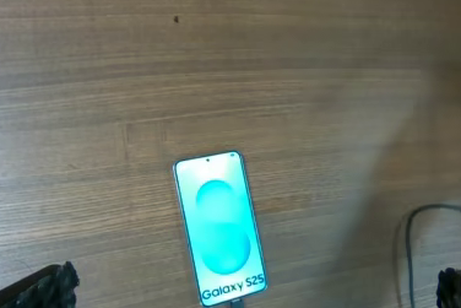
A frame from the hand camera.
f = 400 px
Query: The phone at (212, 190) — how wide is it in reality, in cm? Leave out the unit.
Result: 7.0
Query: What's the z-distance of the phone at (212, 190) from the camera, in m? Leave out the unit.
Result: 0.400
